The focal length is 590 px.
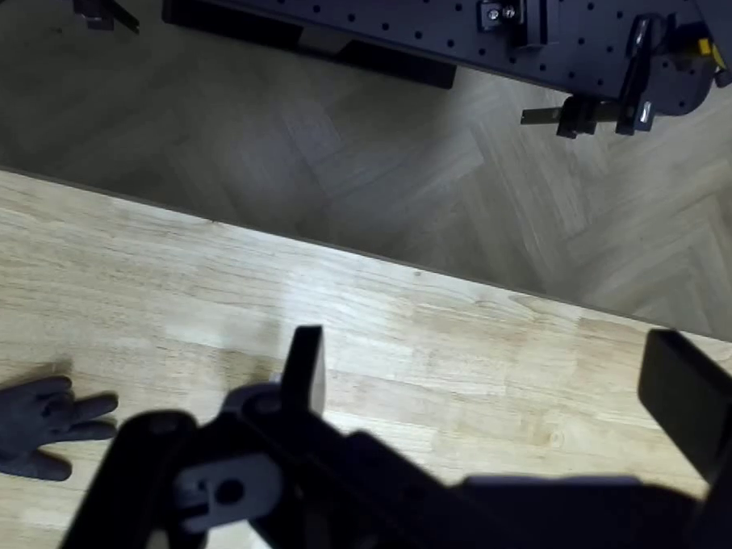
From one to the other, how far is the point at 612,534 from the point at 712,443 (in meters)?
0.059

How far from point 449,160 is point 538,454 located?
0.774 m

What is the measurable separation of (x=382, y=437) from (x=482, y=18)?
1.561 feet

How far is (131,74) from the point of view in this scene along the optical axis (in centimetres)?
122.5

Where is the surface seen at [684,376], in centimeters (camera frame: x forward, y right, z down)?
(13.7, 7.4, 2.4)

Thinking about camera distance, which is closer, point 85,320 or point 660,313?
point 85,320

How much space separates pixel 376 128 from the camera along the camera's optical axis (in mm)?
1319

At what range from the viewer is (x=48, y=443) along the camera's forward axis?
25.24 inches

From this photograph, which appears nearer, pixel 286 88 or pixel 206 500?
pixel 206 500

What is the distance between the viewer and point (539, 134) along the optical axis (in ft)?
4.485

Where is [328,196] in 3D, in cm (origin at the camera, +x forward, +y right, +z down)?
(134.4, -8.6, -17.7)

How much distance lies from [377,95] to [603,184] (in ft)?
1.929

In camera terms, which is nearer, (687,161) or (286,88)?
(286,88)

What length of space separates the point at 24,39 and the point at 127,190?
339mm

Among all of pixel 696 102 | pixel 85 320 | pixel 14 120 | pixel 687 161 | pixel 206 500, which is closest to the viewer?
pixel 206 500

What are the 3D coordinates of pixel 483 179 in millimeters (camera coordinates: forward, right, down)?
(1381, 274, -222)

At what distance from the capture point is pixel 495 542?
0.237ft

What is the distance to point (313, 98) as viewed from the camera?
1.286 metres

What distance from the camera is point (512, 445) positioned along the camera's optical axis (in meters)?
0.754

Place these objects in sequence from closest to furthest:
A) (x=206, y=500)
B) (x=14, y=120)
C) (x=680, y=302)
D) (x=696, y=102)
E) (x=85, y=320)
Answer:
(x=206, y=500), (x=696, y=102), (x=85, y=320), (x=14, y=120), (x=680, y=302)

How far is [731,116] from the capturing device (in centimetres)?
143.2

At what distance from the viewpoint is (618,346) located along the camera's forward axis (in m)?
0.741

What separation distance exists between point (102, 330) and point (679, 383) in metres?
0.609
